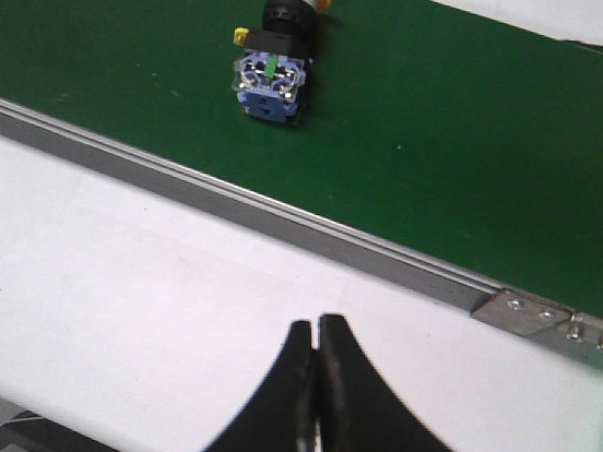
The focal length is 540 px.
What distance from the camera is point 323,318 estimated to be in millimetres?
113

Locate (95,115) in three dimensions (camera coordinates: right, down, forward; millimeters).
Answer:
(-110, -60, 292)

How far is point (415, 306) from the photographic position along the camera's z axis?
0.325 meters

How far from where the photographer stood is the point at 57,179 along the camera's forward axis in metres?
0.354

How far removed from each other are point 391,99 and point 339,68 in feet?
0.113

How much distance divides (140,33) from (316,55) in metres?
0.101

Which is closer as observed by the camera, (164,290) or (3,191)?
(164,290)

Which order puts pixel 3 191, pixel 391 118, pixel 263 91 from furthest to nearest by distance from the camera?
pixel 3 191 > pixel 391 118 > pixel 263 91

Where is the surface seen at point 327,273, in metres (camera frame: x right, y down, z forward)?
(0.016, 0.029, 0.332)

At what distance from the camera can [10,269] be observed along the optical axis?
1.099 feet

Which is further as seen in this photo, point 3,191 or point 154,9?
point 3,191

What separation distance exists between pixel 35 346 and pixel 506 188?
0.911 feet

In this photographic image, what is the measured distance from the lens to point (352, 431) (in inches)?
2.83

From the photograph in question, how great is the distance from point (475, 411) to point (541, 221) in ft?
0.379

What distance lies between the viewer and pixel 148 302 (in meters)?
0.328

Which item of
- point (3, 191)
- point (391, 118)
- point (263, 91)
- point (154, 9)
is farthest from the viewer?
point (3, 191)

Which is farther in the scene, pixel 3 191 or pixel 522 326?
pixel 3 191

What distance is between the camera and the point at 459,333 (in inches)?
12.56

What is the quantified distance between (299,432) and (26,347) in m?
0.296

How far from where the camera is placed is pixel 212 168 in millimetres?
280

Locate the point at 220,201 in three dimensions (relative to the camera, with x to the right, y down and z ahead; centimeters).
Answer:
(-4.7, -1.4, 31.3)

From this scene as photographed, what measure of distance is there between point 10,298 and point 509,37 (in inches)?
12.89

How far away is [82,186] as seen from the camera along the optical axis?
35.2cm
